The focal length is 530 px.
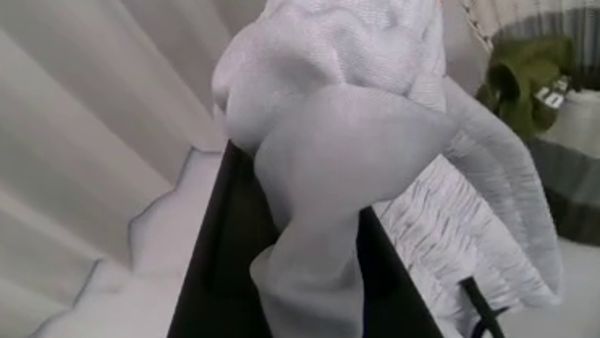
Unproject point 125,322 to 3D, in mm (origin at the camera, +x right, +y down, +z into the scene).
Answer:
(-443, 389, 1297)

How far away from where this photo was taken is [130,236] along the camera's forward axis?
4.617ft

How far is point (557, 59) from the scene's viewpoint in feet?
2.470

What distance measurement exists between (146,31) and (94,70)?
14.6cm

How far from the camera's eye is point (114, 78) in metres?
1.166

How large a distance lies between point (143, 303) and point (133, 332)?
73mm

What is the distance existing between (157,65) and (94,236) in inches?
18.11

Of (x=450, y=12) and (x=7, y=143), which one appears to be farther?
(x=450, y=12)

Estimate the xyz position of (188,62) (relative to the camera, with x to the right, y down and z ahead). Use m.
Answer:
(-0.274, -0.260, 1.253)

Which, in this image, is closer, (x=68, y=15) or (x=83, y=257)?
(x=68, y=15)

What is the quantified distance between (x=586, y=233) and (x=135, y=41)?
974 mm

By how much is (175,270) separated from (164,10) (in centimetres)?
64.5

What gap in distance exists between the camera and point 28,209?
1.107 m

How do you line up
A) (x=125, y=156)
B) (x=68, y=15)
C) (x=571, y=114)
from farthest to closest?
(x=125, y=156) > (x=68, y=15) > (x=571, y=114)

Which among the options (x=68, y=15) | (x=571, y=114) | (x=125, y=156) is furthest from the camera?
(x=125, y=156)

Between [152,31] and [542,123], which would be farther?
[152,31]

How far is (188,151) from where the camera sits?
4.841 ft

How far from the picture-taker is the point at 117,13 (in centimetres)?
104.5

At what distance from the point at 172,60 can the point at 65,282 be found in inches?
25.45

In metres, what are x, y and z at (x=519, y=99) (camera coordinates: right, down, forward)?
(0.287, -0.093, 0.736)

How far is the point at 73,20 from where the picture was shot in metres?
1.016

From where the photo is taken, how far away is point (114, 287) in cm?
135.8

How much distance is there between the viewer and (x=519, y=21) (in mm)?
1041
